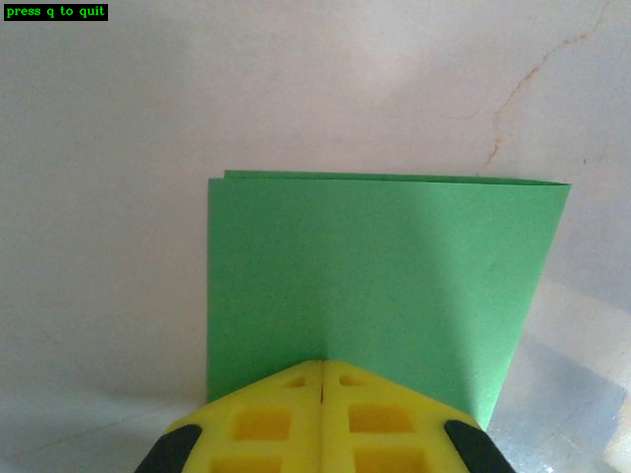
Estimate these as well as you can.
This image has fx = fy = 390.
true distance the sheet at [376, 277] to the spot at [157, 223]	48 mm
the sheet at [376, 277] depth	89 mm
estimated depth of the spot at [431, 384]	113 mm
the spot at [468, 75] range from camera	85 mm
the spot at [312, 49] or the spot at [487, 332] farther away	The spot at [487, 332]
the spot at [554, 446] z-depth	186 mm
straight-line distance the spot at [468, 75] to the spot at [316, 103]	39 mm
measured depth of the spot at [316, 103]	70 mm
